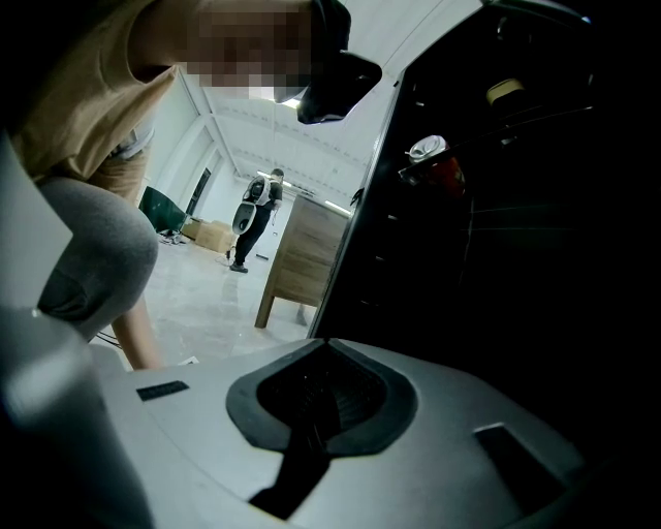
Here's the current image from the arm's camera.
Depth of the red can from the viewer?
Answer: 0.19 m.
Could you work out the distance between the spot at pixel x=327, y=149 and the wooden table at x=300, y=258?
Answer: 3.63 m.
